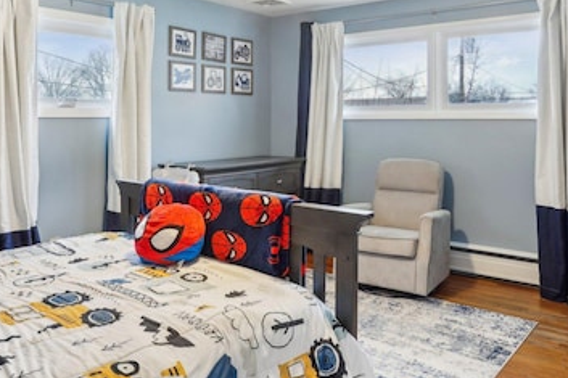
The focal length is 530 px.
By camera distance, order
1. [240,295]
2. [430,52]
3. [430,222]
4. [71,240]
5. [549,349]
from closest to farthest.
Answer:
[240,295]
[71,240]
[549,349]
[430,222]
[430,52]

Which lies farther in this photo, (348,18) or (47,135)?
(348,18)

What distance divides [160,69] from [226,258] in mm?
2416

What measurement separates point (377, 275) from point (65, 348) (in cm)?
286

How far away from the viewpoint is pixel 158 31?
4.23m

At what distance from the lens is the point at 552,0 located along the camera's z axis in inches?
152

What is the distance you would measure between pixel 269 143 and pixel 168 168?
174 cm

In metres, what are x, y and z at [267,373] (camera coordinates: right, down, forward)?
(-0.06, 0.59, 1.80)

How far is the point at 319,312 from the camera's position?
2026 millimetres

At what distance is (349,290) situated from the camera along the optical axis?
213 cm

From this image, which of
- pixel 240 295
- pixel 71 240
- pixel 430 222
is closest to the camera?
pixel 240 295

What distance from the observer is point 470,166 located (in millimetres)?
4476

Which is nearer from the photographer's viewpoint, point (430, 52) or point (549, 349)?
point (549, 349)

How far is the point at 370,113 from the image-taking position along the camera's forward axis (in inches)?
194

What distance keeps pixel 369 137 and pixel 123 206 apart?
2.67 metres

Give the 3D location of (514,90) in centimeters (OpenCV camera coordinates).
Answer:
(182, -79, 429)

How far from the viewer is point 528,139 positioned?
166 inches

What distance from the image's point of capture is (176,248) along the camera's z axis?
2.29 meters

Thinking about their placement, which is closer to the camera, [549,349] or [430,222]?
[549,349]

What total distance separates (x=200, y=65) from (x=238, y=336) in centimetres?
338

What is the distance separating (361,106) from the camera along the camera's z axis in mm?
5010

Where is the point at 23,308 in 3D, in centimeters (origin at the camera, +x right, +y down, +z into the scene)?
(-88, 40, 178)

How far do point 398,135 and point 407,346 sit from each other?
216 centimetres
